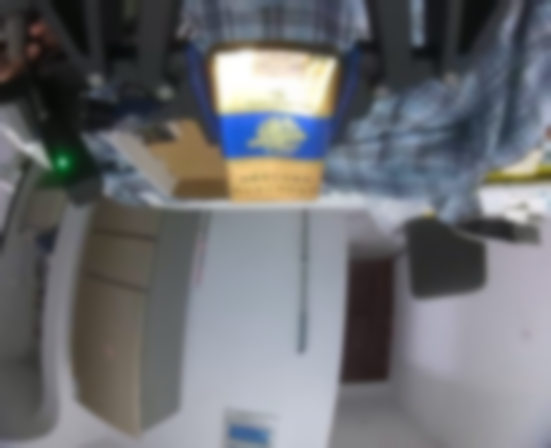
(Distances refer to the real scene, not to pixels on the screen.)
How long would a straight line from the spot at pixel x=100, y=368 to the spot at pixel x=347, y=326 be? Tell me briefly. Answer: Estimated: 3.56 m.
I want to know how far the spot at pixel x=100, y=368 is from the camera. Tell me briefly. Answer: 0.84 m from the camera.
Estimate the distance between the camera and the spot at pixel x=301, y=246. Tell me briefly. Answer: Estimated at 1.47 m.
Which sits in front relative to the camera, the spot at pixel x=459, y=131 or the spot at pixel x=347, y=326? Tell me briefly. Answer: That would be the spot at pixel x=459, y=131.
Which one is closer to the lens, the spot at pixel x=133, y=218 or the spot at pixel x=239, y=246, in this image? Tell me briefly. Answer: Pretty sure it's the spot at pixel x=133, y=218.
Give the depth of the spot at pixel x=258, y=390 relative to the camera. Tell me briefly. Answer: Close to 1.21 m.
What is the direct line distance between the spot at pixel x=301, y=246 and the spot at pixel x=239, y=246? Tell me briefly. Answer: About 0.39 m apart.
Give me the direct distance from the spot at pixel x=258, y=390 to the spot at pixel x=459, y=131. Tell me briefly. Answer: That's roughly 1.52 m.
